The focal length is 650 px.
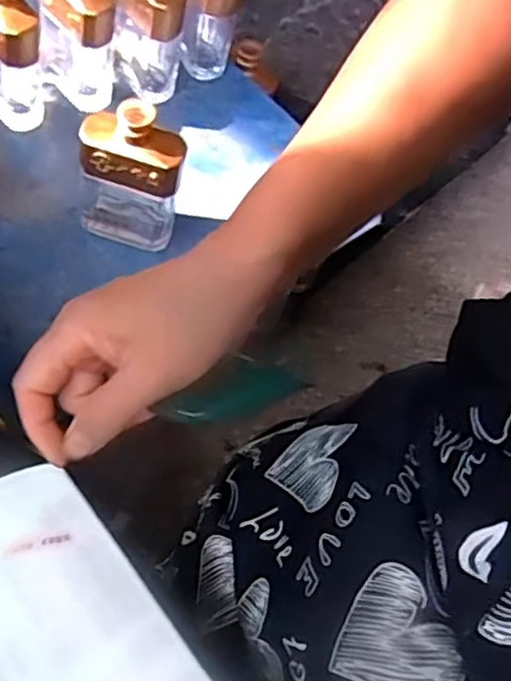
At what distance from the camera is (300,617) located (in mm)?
330

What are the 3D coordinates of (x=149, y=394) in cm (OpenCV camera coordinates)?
(-4.9, 2.6, 29.7)

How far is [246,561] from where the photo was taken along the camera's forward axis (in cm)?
39.3

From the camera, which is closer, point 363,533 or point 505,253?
point 363,533

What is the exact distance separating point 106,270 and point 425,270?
0.689 meters

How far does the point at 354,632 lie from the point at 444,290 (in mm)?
1049

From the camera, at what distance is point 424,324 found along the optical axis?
1238mm

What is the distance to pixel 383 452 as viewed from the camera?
0.353 metres

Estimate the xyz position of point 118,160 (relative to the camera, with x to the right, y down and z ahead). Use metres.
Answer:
(-0.149, -0.183, 0.715)

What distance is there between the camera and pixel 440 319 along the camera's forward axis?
1250mm

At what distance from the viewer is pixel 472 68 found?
336 mm

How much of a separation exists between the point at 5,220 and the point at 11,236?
0.068ft

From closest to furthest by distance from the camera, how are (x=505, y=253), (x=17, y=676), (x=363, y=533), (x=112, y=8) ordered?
(x=17, y=676) → (x=363, y=533) → (x=112, y=8) → (x=505, y=253)

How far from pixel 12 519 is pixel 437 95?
0.277m

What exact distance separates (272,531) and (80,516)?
0.406 ft

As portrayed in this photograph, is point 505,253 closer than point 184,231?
No

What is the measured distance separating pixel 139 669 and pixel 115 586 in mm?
41

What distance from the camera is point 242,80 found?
1.009 m

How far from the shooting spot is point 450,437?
250mm

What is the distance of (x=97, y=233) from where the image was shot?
80.6 centimetres

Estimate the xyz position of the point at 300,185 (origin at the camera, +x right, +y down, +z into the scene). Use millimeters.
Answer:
(16, -65, 320)

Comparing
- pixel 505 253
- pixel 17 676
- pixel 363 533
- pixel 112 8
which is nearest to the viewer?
pixel 17 676
